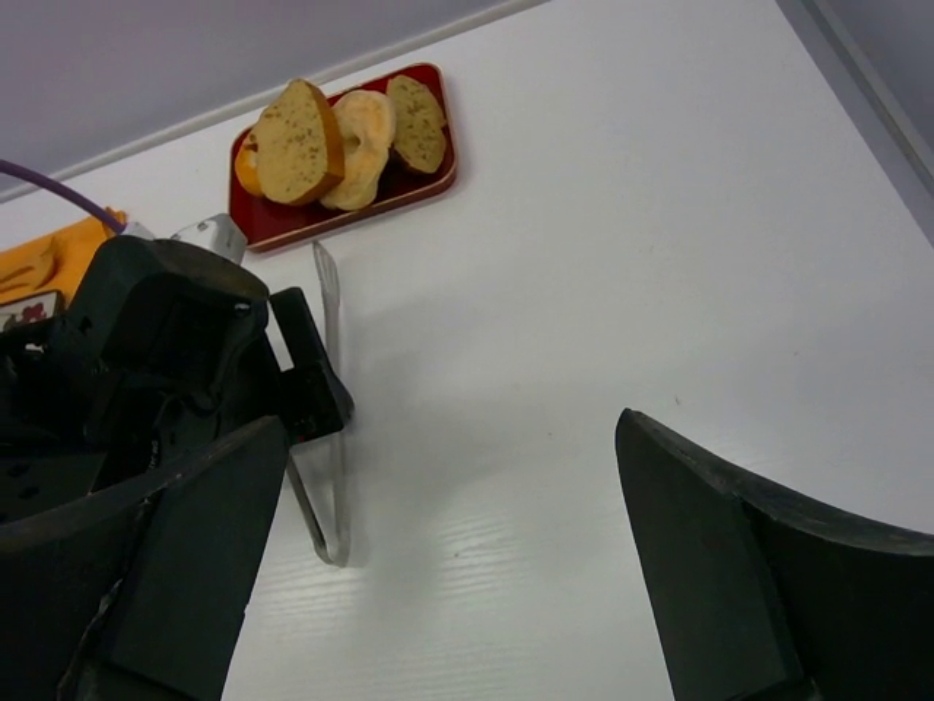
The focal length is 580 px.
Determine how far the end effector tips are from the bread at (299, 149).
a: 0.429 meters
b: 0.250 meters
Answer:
a: 0.429 meters
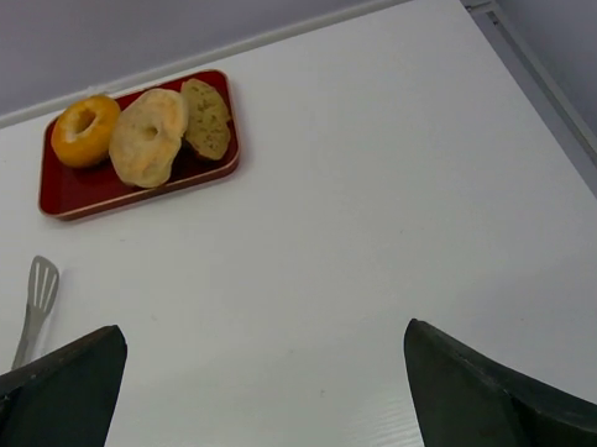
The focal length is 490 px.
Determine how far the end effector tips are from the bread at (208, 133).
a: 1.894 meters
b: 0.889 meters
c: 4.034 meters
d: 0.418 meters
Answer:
d: 0.418 meters
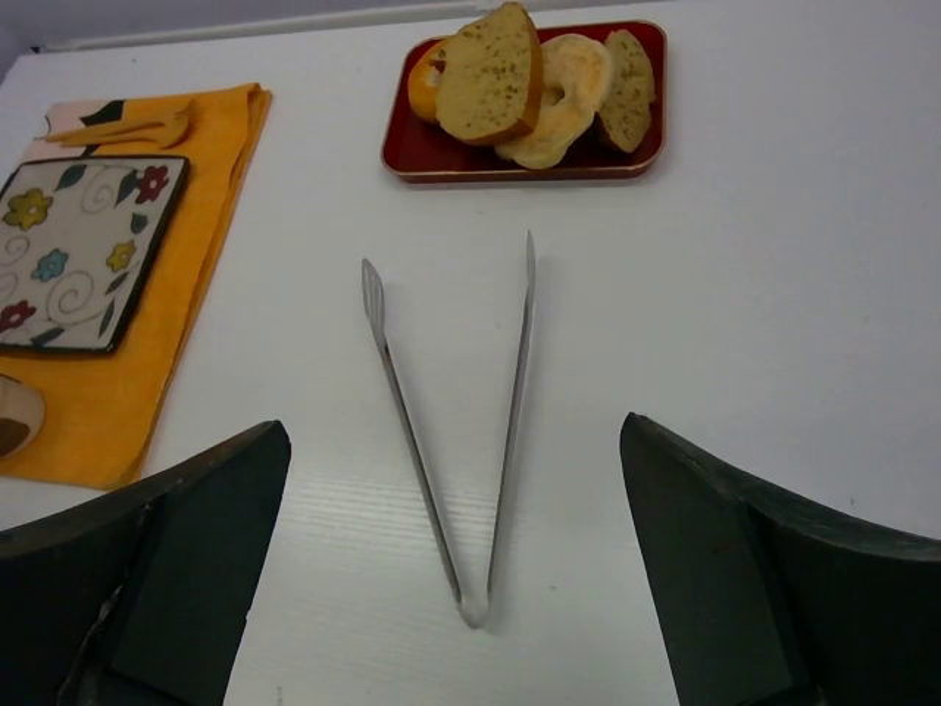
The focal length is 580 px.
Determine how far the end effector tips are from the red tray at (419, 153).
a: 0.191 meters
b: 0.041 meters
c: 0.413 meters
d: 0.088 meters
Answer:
c: 0.413 meters
